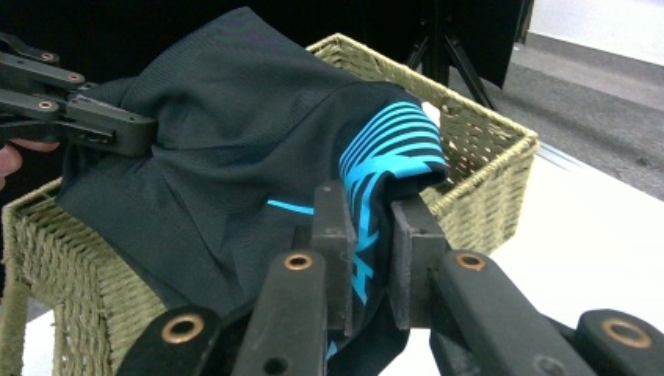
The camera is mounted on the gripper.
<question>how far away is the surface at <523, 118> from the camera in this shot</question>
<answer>~1305 millimetres</answer>
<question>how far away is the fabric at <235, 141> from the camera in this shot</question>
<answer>~171 millimetres</answer>
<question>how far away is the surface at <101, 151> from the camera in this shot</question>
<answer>~179 millimetres</answer>
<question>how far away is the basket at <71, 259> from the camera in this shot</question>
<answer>~349 millimetres</answer>
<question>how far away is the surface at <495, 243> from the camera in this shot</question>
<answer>~297 millimetres</answer>
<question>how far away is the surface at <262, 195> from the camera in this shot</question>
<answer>~163 millimetres</answer>
